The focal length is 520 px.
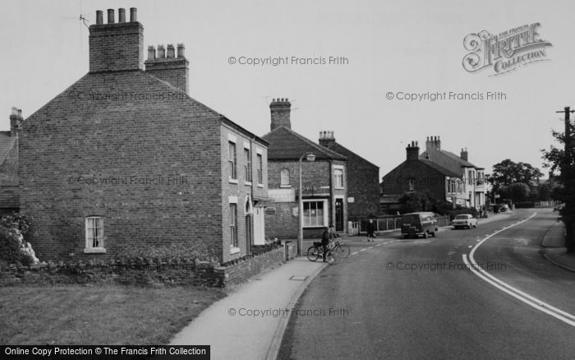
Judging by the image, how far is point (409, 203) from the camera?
184 ft

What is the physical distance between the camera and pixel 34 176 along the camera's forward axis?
64.9 ft

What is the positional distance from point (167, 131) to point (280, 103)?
26624 millimetres

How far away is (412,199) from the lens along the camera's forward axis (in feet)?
186

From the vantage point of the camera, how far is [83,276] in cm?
1514

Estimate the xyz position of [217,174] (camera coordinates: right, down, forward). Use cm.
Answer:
(-253, -19, 1888)

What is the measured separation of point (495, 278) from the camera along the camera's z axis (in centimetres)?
1741

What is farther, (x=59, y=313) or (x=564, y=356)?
(x=59, y=313)

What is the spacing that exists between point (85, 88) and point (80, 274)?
7.82m

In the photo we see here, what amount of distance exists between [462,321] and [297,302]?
14.7 ft

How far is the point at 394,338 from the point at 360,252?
63.9 ft

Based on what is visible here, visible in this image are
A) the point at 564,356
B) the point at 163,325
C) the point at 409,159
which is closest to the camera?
the point at 564,356

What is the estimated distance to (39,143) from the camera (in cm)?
1978

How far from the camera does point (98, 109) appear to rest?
1955cm

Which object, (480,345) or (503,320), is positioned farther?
(503,320)

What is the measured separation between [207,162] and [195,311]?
832 cm

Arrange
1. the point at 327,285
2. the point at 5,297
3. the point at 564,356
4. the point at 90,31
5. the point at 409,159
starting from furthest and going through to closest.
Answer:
the point at 409,159, the point at 90,31, the point at 327,285, the point at 5,297, the point at 564,356

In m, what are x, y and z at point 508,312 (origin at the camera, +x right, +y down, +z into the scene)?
(4.83, 2.90, 11.45)

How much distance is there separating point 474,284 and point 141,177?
1199 cm

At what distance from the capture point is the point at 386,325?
34.6 ft

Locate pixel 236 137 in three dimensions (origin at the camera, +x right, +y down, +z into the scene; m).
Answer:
(-2.08, -1.74, 21.59)

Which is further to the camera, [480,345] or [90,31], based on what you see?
[90,31]

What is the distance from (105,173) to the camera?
19422mm
